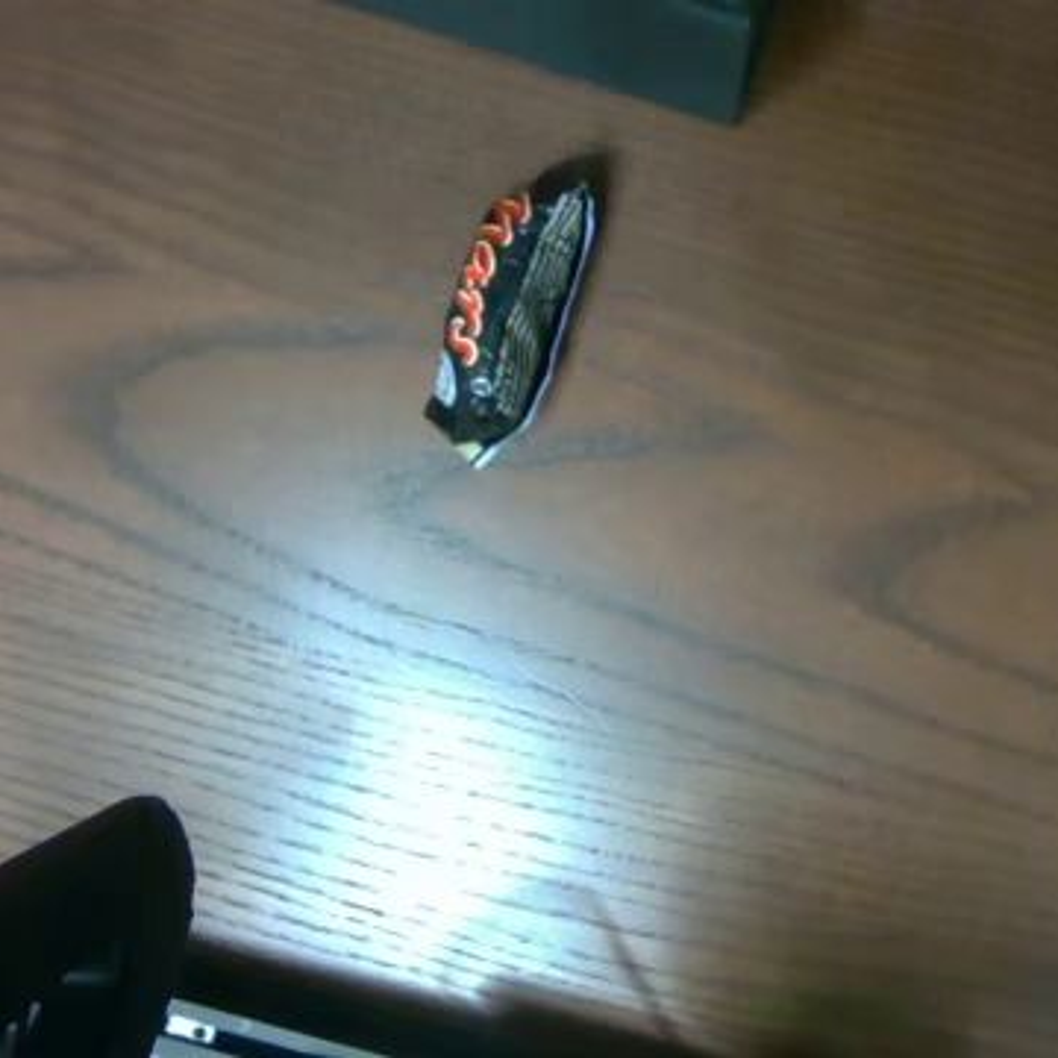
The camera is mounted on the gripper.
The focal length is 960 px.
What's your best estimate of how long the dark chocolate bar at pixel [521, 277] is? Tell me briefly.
Best guess, 0.086 m.
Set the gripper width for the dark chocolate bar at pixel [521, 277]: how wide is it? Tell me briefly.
0.033 m or so.
